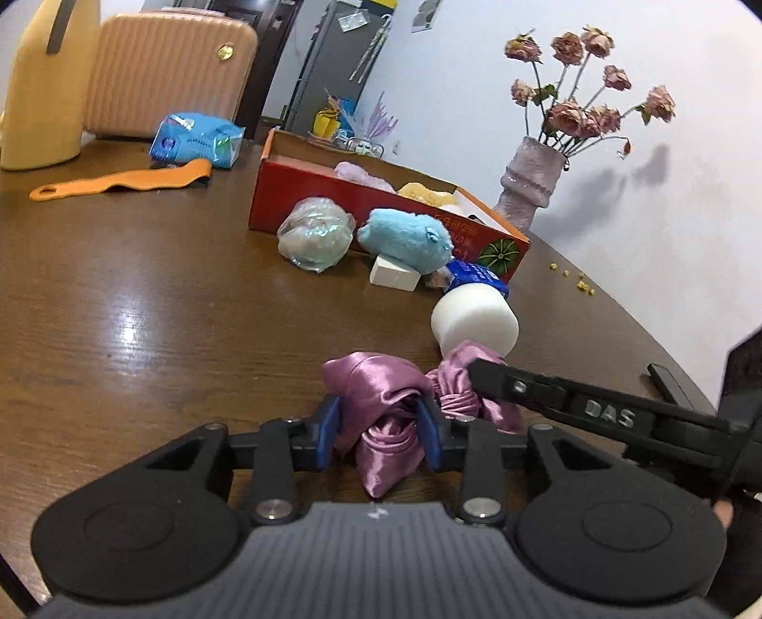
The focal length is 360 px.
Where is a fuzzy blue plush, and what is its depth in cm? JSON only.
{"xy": [410, 238], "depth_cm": 29.8}
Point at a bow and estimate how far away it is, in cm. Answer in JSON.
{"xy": [381, 410], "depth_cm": 13.4}
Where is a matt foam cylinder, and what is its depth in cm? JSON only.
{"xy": [476, 324], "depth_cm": 23.2}
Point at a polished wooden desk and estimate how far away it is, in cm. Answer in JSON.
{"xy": [143, 295], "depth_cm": 19.3}
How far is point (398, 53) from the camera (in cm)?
210.9
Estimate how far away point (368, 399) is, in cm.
13.6
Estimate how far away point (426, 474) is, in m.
0.170
